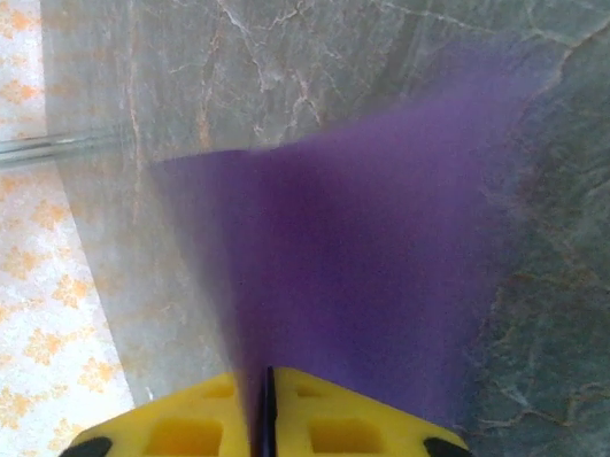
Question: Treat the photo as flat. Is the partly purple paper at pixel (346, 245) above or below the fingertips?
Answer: Above

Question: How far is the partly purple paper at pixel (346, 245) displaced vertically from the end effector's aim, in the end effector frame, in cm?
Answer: up 0.6

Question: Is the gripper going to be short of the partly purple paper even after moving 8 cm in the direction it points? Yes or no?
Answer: No

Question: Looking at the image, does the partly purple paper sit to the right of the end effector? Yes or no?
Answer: Yes

